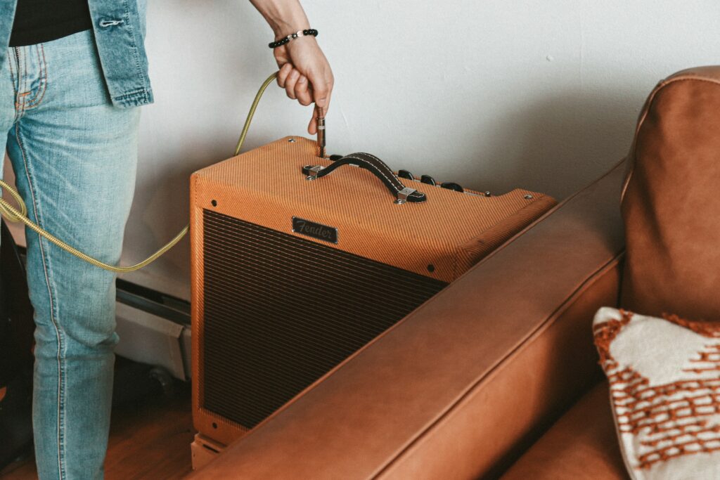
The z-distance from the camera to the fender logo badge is 1.67 m.
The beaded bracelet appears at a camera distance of 1.75 m.
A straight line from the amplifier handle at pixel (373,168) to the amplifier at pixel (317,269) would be 0.18 m long.
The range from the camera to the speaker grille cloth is 1.76 m.
